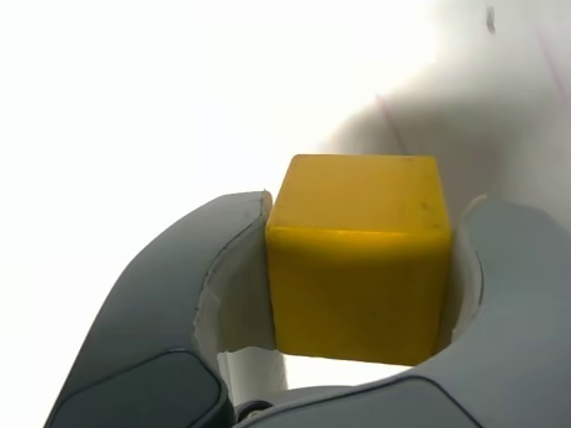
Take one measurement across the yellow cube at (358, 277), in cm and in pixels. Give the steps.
Actual size ≈ 5.2 cm
Opposite edges: (357, 360), (360, 155)
Apparent size = √((360 − 357)² + (360 − 155)²) = 205 px
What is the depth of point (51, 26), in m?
0.22
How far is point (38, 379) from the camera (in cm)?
34.7
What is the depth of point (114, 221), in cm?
26.5
